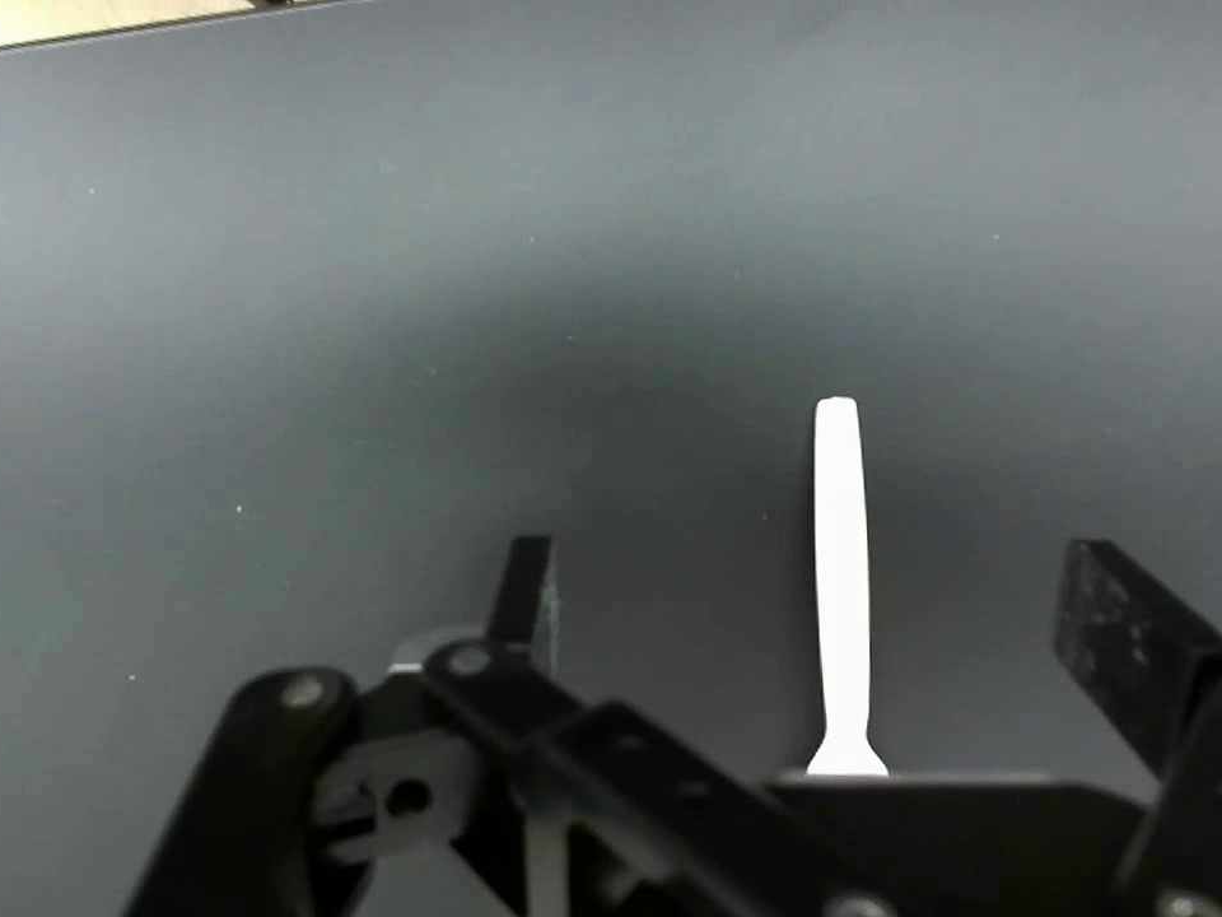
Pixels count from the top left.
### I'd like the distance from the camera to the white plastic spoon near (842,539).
9.7 inches.

